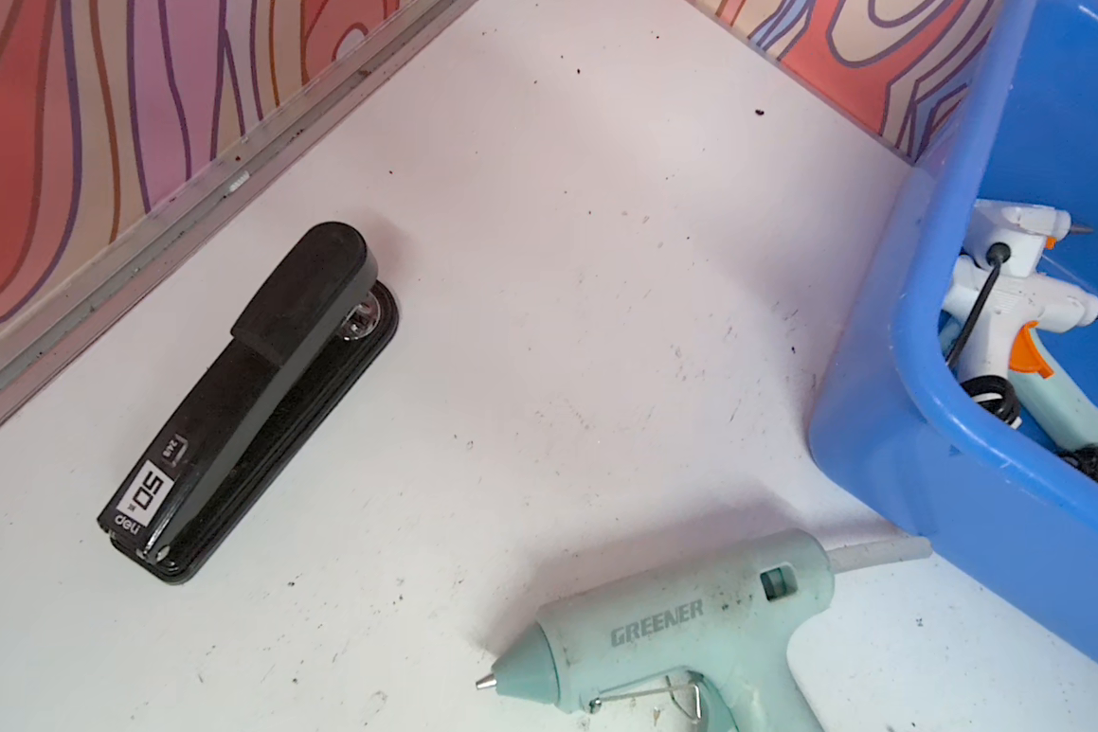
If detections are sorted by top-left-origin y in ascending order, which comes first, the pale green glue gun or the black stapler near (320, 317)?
the black stapler
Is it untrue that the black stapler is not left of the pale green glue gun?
yes
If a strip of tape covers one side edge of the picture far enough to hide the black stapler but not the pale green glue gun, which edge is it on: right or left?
left
